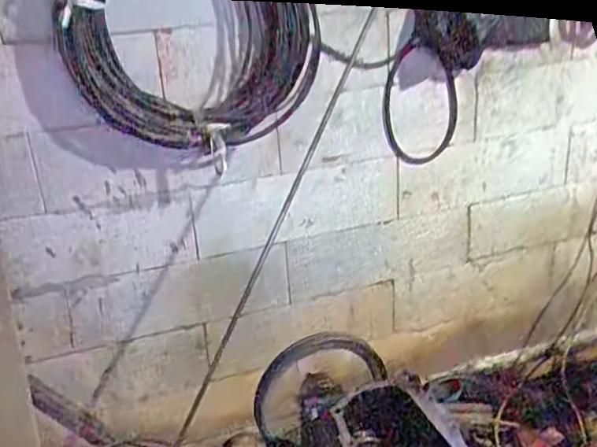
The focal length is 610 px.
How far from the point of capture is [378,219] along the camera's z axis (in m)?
1.695

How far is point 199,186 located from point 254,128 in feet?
0.652

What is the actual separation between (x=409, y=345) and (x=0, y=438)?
1.181m

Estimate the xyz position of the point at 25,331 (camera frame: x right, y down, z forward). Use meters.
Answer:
(-0.685, 0.272, 1.541)

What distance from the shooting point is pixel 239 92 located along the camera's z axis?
129.3 cm

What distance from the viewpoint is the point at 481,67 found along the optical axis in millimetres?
1619

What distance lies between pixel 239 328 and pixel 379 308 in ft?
1.384

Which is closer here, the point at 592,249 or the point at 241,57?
the point at 241,57

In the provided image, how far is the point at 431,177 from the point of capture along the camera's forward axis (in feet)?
5.641

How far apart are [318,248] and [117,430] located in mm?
744

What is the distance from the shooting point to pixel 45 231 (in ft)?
4.807

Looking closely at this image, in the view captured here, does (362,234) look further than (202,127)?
Yes

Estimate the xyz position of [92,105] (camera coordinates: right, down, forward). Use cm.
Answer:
(-42.9, -24.5, 128.0)

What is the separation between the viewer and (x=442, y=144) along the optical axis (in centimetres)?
169.0

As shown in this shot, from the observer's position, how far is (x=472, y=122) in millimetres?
1694

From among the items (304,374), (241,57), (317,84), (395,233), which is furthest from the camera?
(395,233)

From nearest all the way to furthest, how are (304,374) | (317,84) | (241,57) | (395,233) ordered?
1. (304,374)
2. (241,57)
3. (317,84)
4. (395,233)

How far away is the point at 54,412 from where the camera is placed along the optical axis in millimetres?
1636

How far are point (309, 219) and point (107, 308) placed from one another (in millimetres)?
560

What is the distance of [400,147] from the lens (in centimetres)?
163.7

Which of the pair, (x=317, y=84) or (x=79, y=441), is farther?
(x=79, y=441)

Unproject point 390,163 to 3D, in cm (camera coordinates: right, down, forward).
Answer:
(24.7, -16.2, 165.0)

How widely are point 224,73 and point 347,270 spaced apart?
0.728 metres
